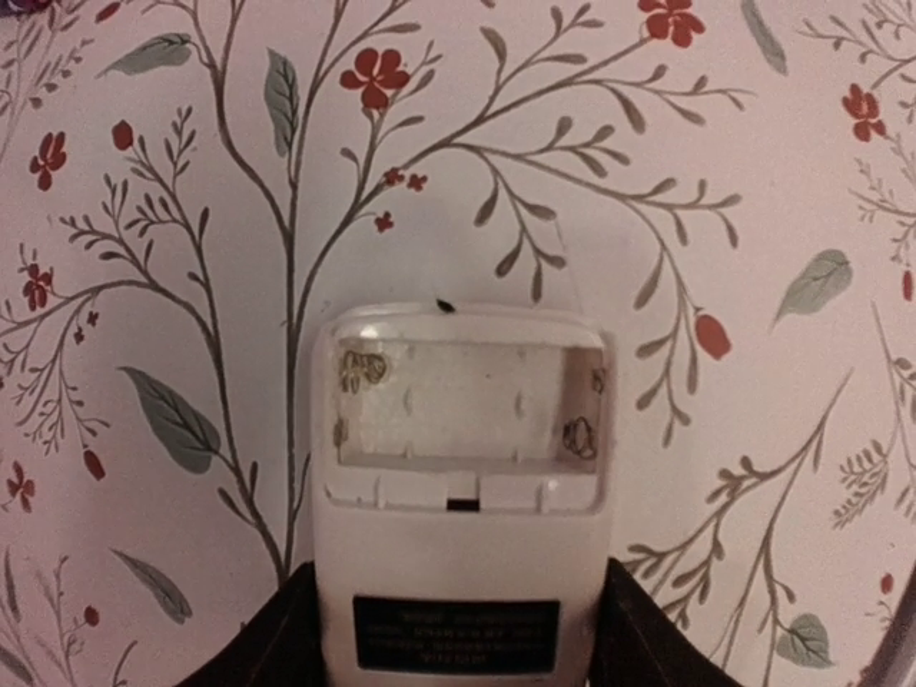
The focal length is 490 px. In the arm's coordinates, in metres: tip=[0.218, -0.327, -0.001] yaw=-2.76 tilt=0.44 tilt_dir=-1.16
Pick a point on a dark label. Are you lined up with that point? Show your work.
Dark label: pixel (444, 637)
Where the gripper would land: (456, 584)
Error right in the picture ~ -0.001 m
Error up in the picture ~ 0.002 m
Picture right, in the arm's axes = (cos(yaw), sin(yaw)) = (cos(-2.76), sin(-2.76)) = (-0.928, -0.372)
Picture up, in the arm's axes = (-sin(yaw), cos(yaw)) = (0.372, -0.928)
Move = error right * picture right + error up * picture up = -0.001 * (-0.928, -0.372) + 0.002 * (0.372, -0.928) = (0.002, -0.001) m
New position = tip + move = (0.218, -0.327) + (0.002, -0.001) = (0.220, -0.328) m
Length of the move = sqrt(0.002**2 + (-0.001)**2) = 0.002 m
Lined up (within 0.02 m)? 0.002 < 0.02, so yes
